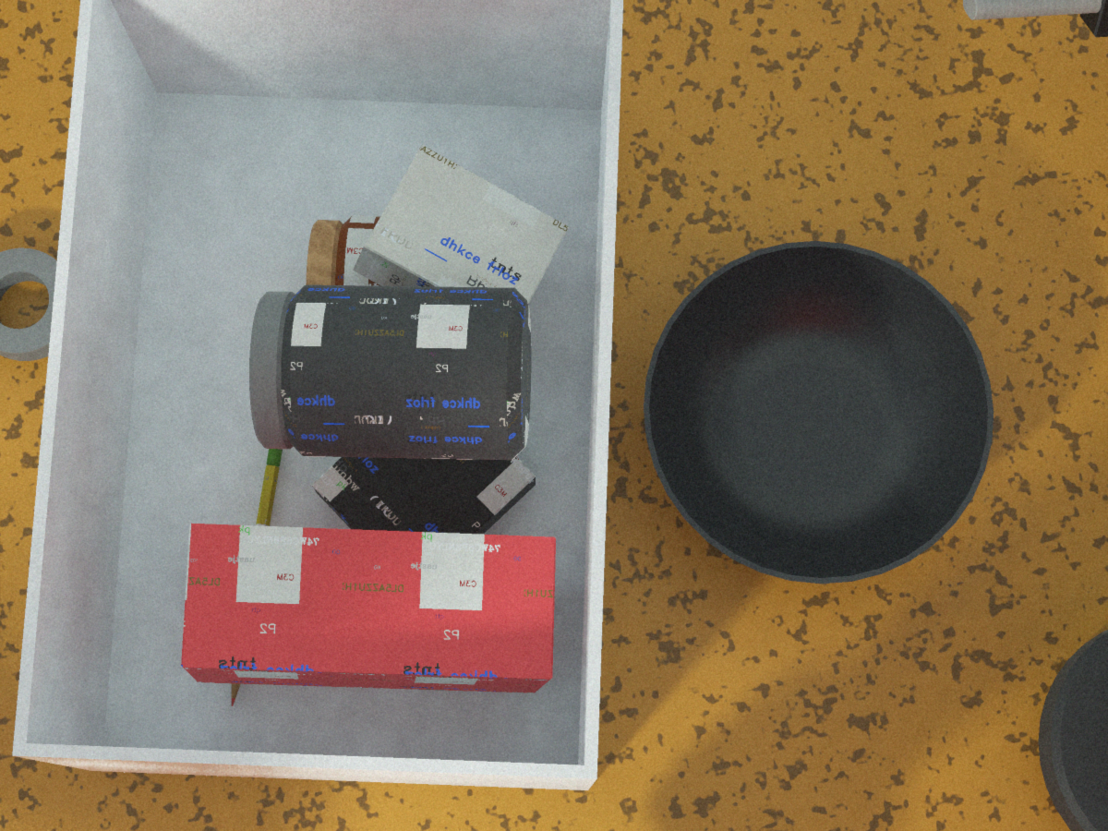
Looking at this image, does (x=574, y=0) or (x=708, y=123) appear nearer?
(x=574, y=0)

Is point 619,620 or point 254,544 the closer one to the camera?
point 254,544

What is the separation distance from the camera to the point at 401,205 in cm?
103.9

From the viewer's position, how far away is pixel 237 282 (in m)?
1.152

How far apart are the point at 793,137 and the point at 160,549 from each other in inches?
16.37

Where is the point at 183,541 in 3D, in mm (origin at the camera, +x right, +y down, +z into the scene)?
(-198, 67, 1122)

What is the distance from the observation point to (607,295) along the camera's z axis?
3.213ft

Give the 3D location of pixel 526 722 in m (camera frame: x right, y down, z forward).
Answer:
(-0.014, 0.161, 1.104)

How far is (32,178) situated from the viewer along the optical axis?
1166 millimetres

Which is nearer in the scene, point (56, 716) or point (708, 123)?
point (56, 716)

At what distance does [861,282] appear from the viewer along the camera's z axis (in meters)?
1.120

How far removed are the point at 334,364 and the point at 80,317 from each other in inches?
5.38

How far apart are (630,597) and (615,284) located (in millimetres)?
173

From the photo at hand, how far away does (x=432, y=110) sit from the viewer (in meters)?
1.173

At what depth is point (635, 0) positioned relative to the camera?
1.191m

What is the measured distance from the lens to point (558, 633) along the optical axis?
1.114 m

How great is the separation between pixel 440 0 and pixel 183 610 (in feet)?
1.143

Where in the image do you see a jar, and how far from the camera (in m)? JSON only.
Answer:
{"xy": [392, 371], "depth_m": 0.961}
